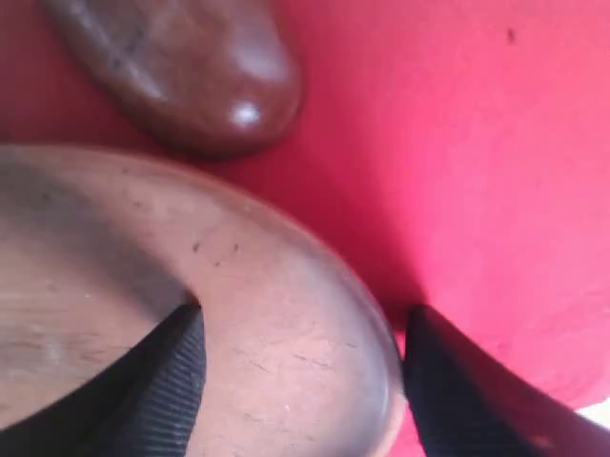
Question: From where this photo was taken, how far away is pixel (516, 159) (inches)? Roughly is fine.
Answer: 4

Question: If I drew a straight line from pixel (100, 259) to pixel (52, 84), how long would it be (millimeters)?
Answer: 39

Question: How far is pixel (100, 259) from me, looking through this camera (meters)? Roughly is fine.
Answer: 0.11

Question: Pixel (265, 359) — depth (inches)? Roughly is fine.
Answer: 5

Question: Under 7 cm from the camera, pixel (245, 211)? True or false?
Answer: False

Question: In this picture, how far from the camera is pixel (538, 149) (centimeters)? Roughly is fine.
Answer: 9

